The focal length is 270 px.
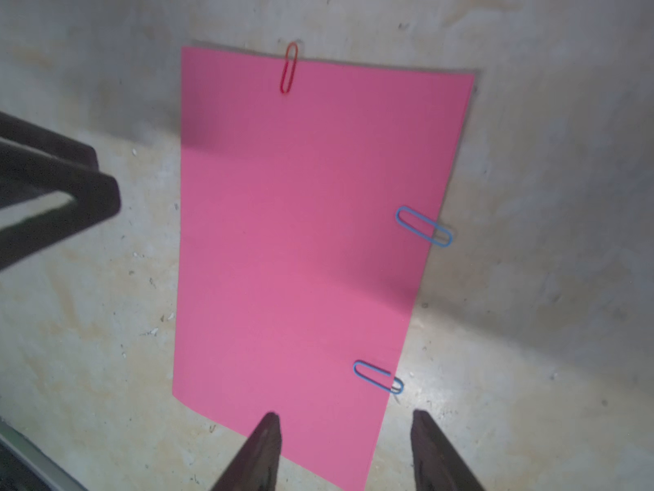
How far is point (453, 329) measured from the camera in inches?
4.81

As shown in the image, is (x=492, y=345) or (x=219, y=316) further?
(x=219, y=316)

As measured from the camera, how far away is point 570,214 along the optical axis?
101mm

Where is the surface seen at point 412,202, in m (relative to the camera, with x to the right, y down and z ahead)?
(0.039, -0.018, 0.123)

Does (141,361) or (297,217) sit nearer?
(297,217)

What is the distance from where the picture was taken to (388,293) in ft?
0.434

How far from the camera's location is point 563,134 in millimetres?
99

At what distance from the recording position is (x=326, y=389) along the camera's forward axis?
15.3 centimetres

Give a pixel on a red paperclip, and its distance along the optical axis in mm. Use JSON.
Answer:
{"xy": [288, 68], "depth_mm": 140}

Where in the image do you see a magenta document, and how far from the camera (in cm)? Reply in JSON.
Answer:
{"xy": [300, 233], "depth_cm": 14.8}

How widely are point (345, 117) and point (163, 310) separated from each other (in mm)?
168

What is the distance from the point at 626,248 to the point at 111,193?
0.196 metres

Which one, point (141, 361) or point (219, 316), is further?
point (141, 361)

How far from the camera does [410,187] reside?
12.3cm

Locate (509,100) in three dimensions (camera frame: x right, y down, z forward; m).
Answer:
(0.072, -0.053, 0.105)

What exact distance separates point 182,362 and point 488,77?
9.07 inches

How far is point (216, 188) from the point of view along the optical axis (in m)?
0.166

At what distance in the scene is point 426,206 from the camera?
0.397 feet

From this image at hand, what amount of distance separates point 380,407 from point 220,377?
107 millimetres
